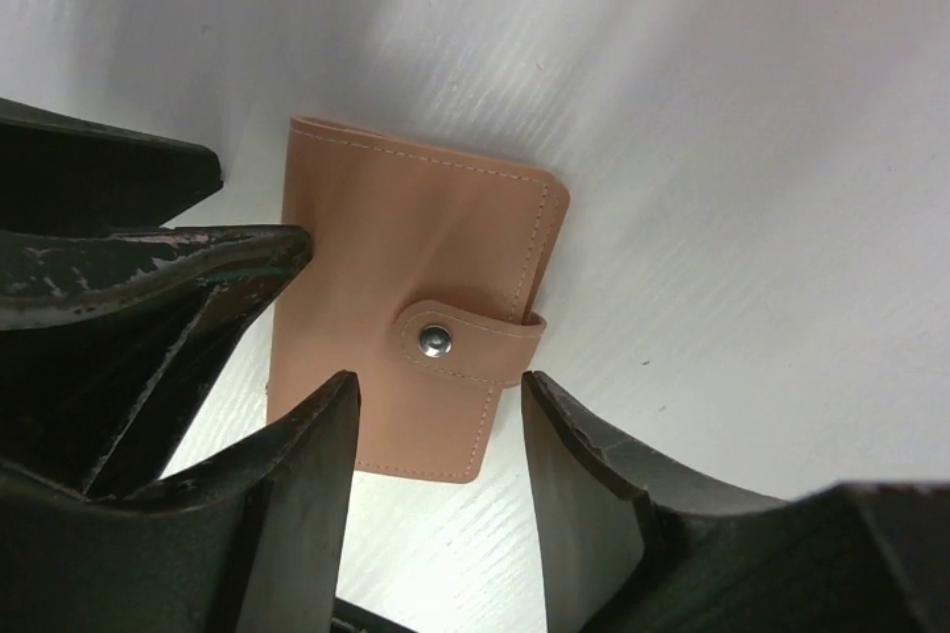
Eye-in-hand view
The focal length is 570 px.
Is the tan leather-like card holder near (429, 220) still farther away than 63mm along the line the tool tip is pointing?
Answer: no
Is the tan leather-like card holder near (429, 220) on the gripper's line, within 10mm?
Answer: no
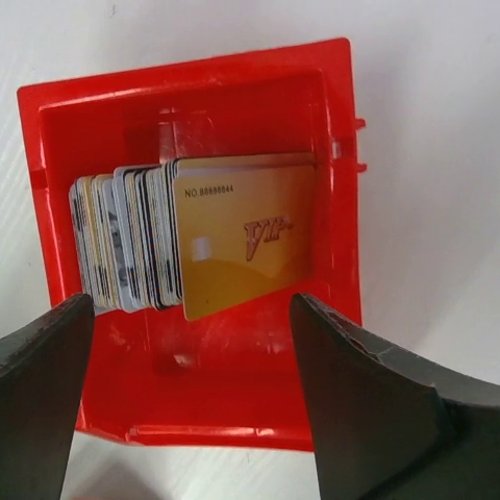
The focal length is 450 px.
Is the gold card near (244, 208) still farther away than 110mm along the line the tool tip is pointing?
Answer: no
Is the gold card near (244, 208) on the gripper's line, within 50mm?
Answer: yes
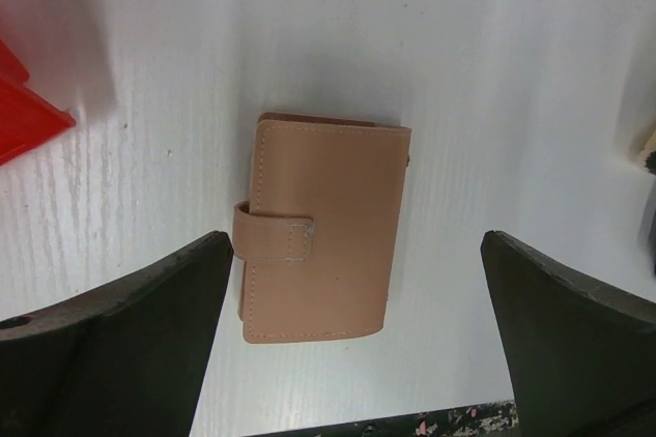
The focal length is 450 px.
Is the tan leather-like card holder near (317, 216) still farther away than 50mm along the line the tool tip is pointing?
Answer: no
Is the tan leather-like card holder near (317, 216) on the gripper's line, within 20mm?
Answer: no
